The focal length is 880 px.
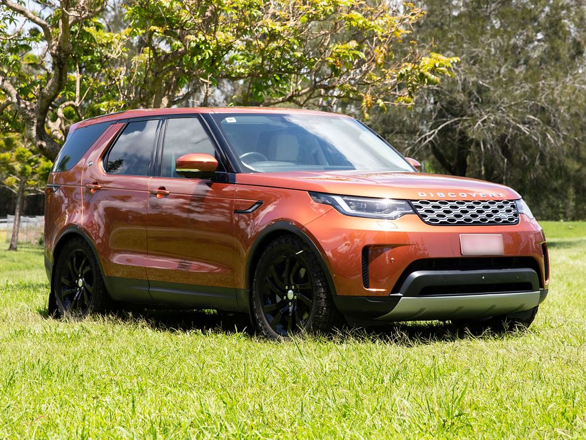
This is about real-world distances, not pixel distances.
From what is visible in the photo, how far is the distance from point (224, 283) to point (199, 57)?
6912 mm

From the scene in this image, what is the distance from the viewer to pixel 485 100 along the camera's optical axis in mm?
25512

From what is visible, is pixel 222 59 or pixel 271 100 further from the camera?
pixel 271 100

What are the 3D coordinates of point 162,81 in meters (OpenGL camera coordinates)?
(-2.03, 2.16, -13.62)

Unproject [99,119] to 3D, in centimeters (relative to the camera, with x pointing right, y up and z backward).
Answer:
(-186, 96, -841)

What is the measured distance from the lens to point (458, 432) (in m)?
3.57

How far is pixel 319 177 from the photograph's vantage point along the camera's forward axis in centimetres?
609

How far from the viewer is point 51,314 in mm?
8237

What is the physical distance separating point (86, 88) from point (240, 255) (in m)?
11.9

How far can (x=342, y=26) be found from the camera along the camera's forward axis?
14.4 meters

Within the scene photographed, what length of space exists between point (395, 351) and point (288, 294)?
96 centimetres

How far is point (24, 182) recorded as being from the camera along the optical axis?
3491 centimetres

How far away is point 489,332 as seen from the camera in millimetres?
6769

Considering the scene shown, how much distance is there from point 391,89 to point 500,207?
8.21 m

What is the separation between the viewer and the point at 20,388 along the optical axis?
4552 mm

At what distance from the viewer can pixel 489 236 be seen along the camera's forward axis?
5.92 meters

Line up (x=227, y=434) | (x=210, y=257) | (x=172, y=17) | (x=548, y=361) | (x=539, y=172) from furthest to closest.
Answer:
(x=539, y=172)
(x=172, y=17)
(x=210, y=257)
(x=548, y=361)
(x=227, y=434)

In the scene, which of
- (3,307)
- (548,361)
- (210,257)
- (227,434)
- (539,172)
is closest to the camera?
(227,434)

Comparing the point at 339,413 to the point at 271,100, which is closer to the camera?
the point at 339,413

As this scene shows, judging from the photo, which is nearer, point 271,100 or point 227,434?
point 227,434

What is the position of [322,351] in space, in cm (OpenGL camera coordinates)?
(18, -81, -543)

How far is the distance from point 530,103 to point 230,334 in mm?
20720

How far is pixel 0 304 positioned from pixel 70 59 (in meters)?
6.47
